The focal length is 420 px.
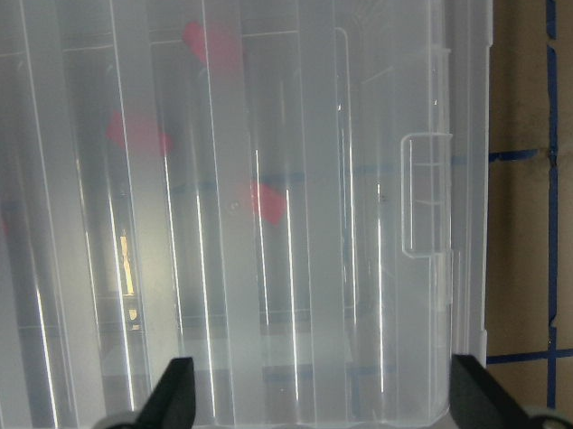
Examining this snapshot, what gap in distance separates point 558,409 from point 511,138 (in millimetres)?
334

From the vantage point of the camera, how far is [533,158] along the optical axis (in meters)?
0.45

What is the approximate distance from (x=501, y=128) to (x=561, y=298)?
210mm

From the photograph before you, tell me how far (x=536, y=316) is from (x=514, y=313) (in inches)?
1.02

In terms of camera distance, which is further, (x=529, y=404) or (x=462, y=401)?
(x=529, y=404)

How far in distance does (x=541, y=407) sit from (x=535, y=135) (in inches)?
12.76

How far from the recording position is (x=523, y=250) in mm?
469

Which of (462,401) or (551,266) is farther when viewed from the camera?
(551,266)

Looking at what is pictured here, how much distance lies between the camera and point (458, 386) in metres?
0.14

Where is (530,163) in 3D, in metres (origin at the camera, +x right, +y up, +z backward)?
(0.267, 0.056, -0.454)

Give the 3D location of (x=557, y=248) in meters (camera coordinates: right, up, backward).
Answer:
(0.307, -0.039, -0.468)

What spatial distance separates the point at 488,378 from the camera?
0.12 meters

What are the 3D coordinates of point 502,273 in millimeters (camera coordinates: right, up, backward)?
(246, -67, -474)

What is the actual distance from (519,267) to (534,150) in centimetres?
13.3

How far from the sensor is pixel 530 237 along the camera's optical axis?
46.7cm

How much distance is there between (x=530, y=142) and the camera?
45.0cm

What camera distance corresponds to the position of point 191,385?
0.468ft

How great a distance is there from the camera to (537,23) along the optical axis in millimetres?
431

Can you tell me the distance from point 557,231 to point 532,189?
57mm

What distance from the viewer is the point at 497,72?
0.44 metres
